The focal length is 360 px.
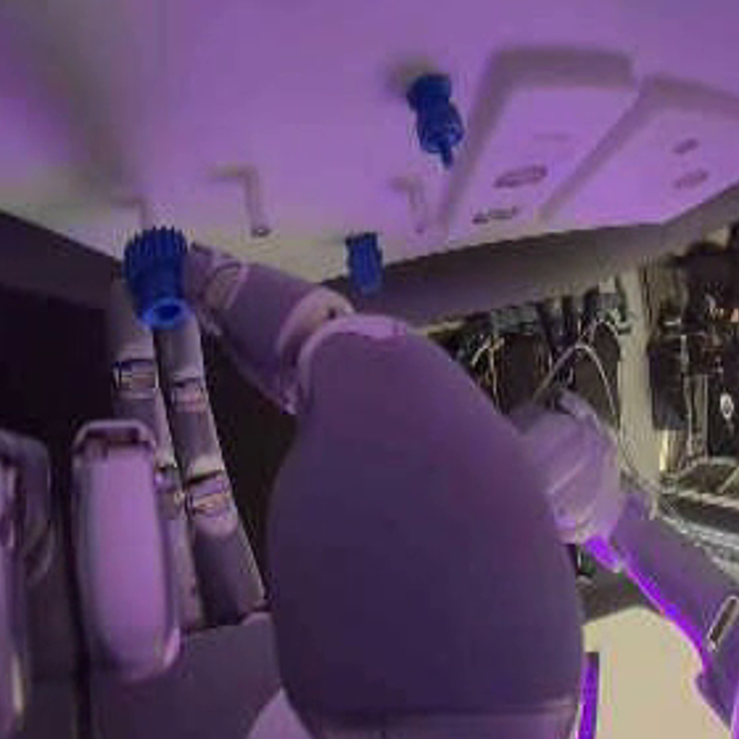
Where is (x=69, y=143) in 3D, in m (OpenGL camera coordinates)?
(-0.082, 0.057, -0.071)

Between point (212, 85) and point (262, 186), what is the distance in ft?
0.18

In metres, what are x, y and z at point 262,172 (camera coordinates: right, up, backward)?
(-0.038, 0.061, -0.126)

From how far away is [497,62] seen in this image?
0.313 feet

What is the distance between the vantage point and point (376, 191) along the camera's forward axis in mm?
163

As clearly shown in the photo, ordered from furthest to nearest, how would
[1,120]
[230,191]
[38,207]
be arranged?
[230,191] → [38,207] → [1,120]

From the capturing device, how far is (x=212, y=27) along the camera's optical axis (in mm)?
63

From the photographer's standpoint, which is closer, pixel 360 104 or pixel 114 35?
pixel 114 35

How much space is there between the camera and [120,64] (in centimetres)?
5.9

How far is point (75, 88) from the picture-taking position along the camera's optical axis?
0.06 metres

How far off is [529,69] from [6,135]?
0.15 meters

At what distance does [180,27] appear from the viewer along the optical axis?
59 millimetres

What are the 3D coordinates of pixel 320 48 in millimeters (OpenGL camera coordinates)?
(-8, 67, -80)

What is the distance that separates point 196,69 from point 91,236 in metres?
0.09

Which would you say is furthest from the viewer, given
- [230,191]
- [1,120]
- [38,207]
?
[230,191]

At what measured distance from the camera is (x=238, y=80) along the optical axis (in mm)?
81

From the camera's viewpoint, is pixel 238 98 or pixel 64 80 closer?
pixel 64 80

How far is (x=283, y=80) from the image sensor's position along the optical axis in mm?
87

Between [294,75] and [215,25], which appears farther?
[294,75]

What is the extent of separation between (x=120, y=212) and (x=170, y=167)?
32 mm

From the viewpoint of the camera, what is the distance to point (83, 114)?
0.07m

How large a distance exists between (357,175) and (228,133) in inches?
2.40

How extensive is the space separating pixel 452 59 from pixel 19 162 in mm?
131
